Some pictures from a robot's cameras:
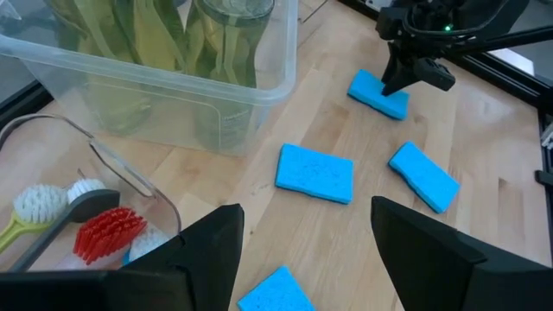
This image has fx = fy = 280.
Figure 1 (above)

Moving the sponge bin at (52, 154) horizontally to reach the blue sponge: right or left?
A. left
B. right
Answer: B
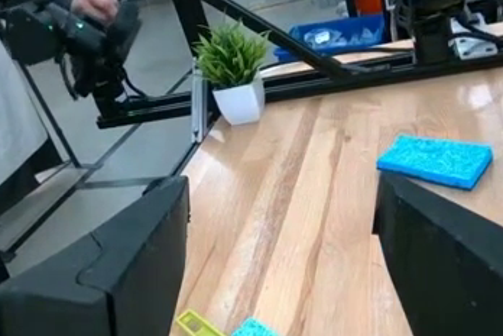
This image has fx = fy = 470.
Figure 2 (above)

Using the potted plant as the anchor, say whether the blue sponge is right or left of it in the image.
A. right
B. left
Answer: A
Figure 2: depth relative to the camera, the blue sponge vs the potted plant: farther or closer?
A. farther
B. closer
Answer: B
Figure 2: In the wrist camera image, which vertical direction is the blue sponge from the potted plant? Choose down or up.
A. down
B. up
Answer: A
